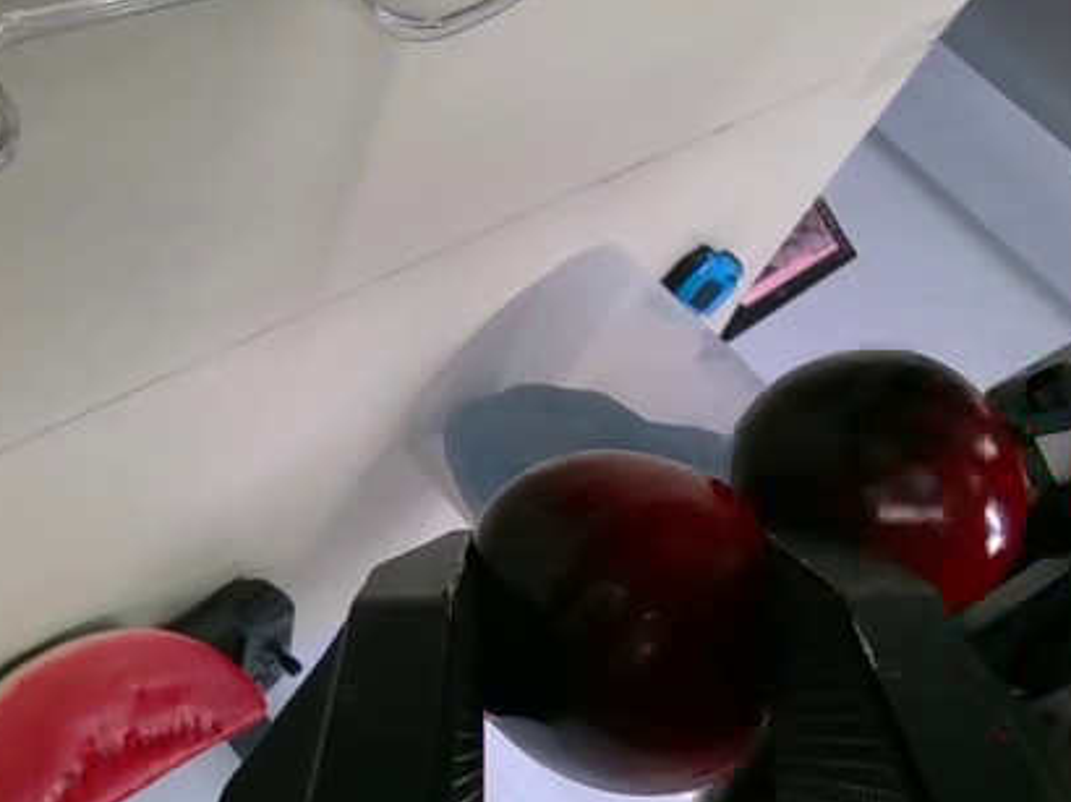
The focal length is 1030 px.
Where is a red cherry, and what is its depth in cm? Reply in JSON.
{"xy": [620, 560], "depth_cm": 8.6}
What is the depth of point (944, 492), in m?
0.10
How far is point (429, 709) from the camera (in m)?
0.07
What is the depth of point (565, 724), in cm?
8.9
